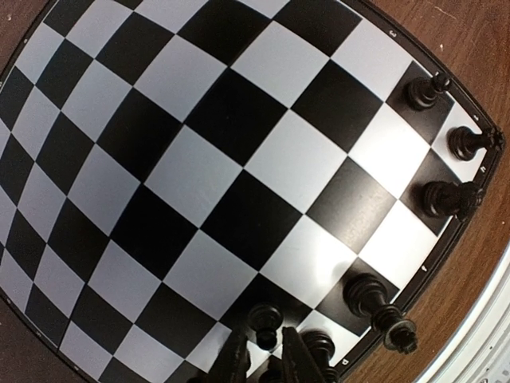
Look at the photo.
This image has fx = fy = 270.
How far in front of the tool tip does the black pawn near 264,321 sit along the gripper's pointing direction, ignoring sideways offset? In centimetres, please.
About 1.2cm.
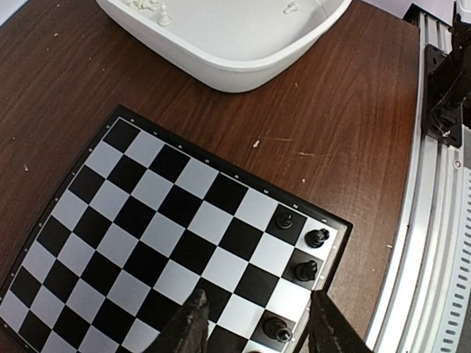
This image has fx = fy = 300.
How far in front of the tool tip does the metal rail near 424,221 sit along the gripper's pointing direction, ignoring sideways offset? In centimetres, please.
About 17.9cm.
